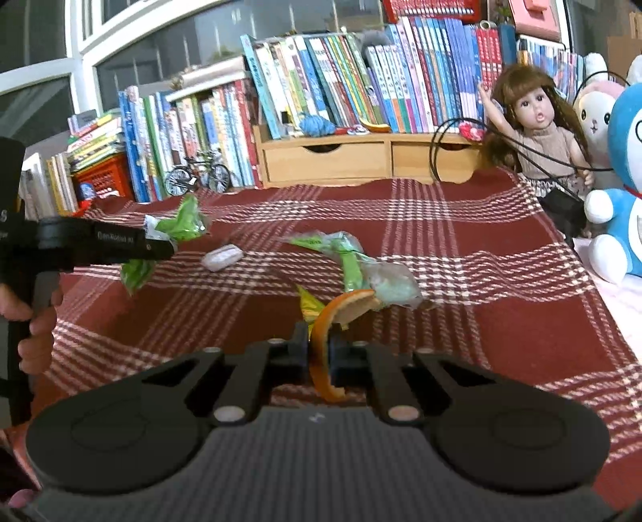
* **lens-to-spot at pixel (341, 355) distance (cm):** 9
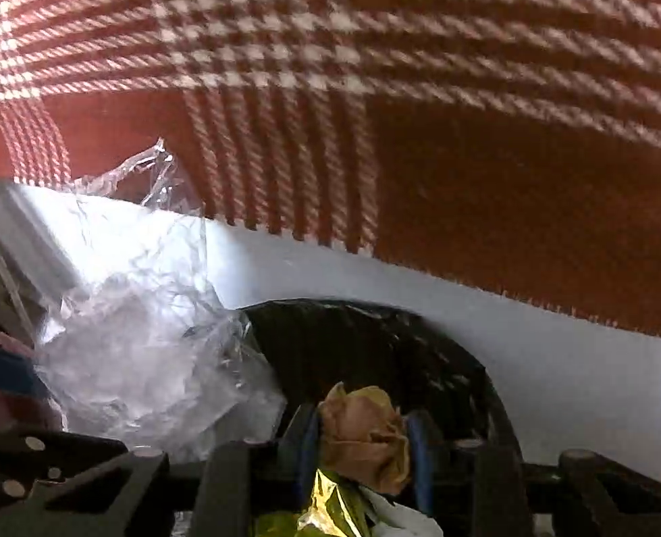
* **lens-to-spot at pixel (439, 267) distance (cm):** 19
